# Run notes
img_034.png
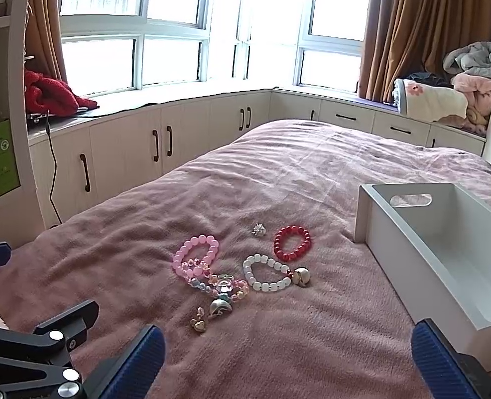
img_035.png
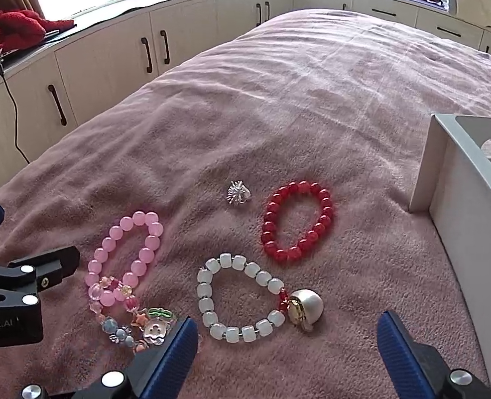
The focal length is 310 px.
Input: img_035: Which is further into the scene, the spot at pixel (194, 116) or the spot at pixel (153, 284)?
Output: spot at pixel (194, 116)
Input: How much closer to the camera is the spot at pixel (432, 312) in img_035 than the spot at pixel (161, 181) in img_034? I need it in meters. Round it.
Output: 0.5
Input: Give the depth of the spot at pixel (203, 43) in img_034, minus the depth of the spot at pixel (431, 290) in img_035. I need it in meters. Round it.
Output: 2.0
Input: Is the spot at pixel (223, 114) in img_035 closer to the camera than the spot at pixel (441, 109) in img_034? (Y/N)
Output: Y
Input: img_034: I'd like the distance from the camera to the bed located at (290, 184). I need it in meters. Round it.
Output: 0.6
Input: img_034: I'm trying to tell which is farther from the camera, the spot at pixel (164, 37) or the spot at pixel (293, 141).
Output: spot at pixel (164, 37)
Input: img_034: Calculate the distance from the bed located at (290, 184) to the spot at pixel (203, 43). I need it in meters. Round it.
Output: 2.0
